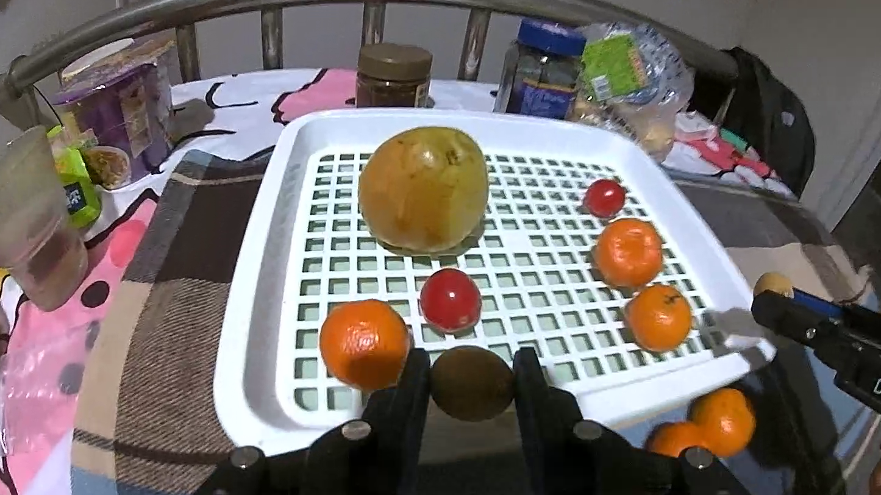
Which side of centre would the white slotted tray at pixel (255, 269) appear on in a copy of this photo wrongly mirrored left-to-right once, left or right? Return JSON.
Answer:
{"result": "right"}
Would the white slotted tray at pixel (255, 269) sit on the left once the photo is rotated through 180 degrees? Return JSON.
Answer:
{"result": "no"}
